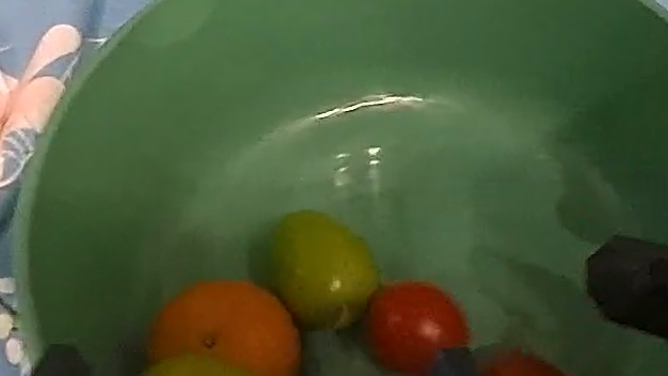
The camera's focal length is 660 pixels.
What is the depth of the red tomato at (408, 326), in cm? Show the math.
Real size ≈ 2.9 cm
Edges: (372, 354), (449, 297)
Size in the image = sqrt((449 - 372)^2 + (354 - 297)^2) = 96 px
Depth = focal length * real size / size in the image = 660 * 2.9 / 96 = 19.9 cm
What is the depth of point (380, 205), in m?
0.230
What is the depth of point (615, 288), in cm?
11.7
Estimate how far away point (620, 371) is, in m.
0.177
